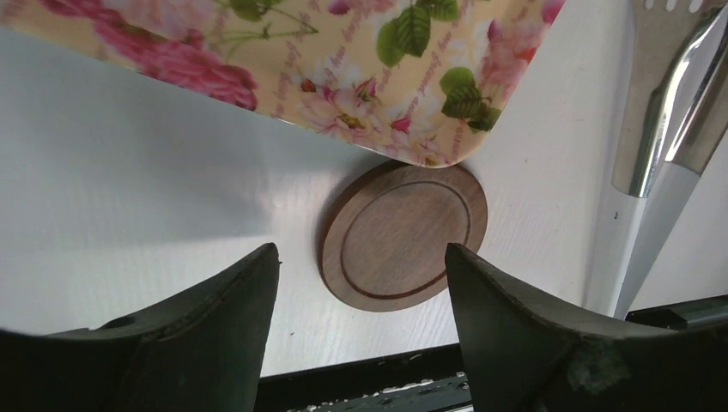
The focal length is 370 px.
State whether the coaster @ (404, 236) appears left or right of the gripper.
Easy: right.
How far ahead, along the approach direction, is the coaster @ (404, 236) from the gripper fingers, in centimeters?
About 2.2 cm.
